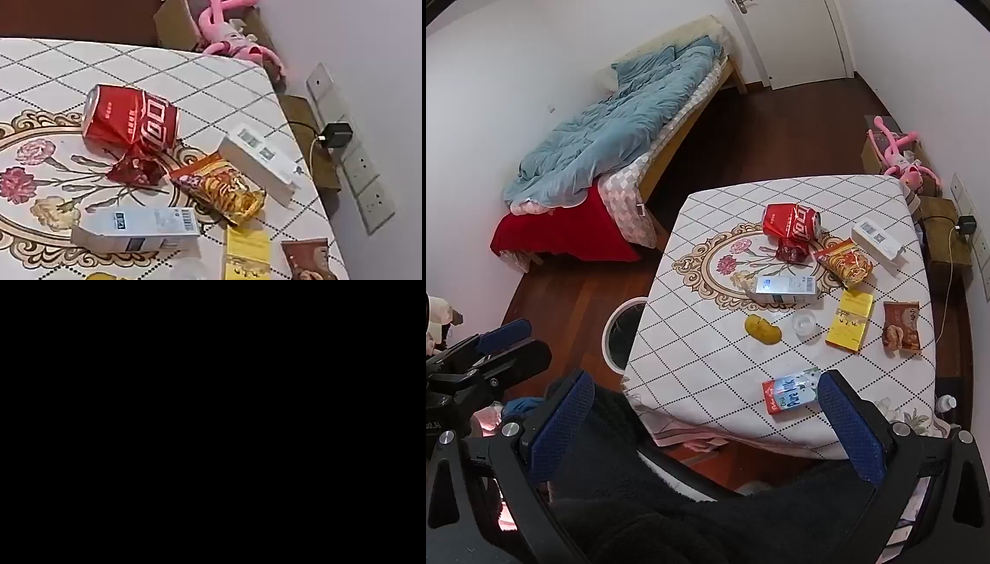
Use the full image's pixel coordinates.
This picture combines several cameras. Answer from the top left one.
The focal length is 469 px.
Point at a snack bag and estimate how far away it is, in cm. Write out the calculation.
Position in the image: (219, 188)
Edges: (189, 164), (255, 218)
Apparent size = √((255 − 189)² + (218 − 164)²) = 85 px
Physical size ≈ 10.4 cm
Distance = focal length × physical size / apparent size = 469 × 10.4 / 85 = 57.4 cm
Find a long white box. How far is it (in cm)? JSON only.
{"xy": [138, 230], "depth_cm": 46.8}
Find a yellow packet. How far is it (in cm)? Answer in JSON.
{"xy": [246, 271], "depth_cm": 50.2}
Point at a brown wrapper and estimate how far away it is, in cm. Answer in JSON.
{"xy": [313, 271], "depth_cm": 51.9}
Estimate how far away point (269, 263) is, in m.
0.514
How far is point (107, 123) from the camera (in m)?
0.521
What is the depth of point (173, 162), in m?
0.576
